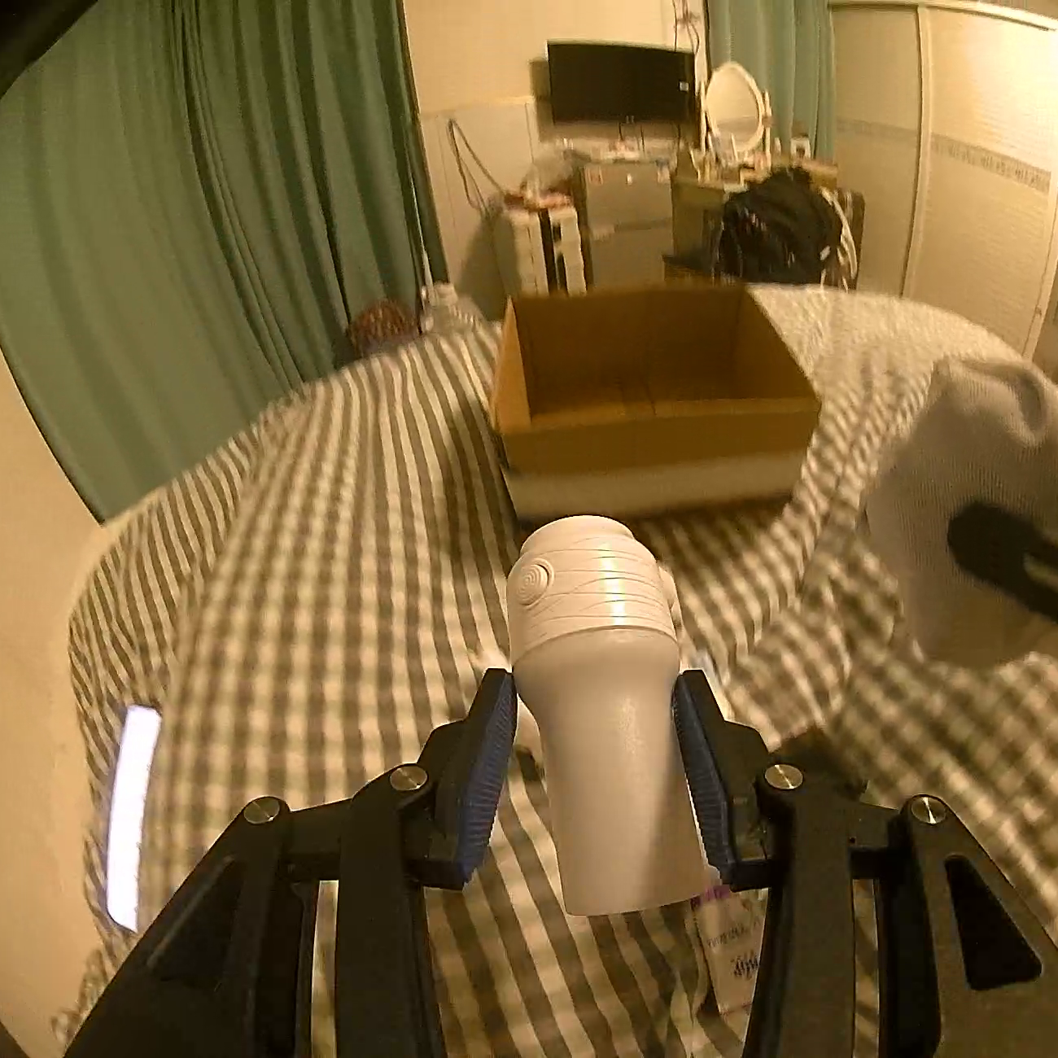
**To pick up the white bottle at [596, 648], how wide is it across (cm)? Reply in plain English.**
Just about 2.8 centimeters.

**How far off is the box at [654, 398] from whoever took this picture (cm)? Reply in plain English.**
Looks like 44.4 centimeters.

